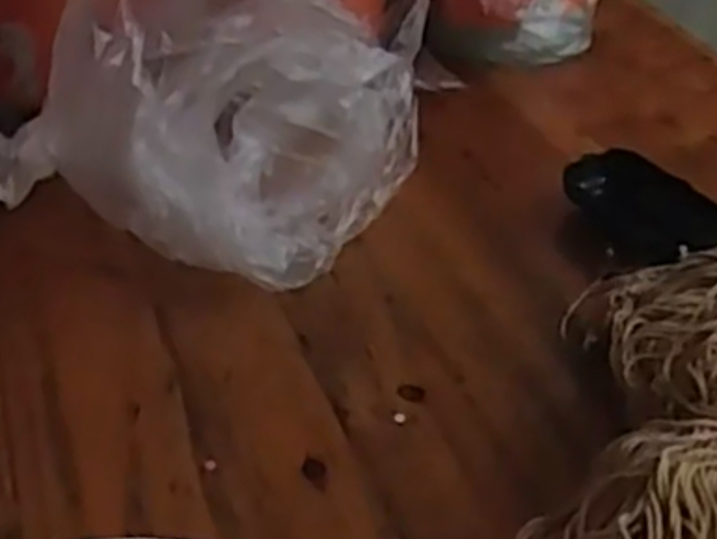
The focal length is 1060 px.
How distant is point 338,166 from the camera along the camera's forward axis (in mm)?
597

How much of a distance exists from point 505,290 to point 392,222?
0.083 meters

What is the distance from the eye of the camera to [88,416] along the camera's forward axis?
50.8cm

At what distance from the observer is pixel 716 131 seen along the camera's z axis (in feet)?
2.237

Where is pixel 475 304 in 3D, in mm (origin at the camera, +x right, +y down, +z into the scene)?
(62, 19, 563)

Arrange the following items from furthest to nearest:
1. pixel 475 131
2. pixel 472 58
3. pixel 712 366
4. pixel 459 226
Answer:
pixel 472 58 > pixel 475 131 > pixel 459 226 > pixel 712 366

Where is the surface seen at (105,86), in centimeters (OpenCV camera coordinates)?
(-12.7, -9.2, 53.0)

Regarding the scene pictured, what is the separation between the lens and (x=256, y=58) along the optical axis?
56.9 cm

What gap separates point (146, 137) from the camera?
0.542 m

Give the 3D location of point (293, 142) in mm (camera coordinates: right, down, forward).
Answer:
(-37, -71, 592)

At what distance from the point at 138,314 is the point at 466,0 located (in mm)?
328

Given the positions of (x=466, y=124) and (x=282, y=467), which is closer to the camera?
(x=282, y=467)

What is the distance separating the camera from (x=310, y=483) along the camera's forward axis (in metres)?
0.478

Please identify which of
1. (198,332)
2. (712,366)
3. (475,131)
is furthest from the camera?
(475,131)

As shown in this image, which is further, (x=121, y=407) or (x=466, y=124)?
(x=466, y=124)

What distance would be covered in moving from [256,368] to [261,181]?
4.78 inches

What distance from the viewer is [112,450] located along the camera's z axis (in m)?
0.491

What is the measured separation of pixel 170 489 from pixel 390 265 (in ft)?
0.599

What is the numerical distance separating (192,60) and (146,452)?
21.5 cm

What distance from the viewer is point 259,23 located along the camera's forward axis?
0.573 m

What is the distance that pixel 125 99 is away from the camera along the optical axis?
0.532 meters

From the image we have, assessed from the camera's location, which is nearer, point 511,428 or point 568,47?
point 511,428

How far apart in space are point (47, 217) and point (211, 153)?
4.60 inches
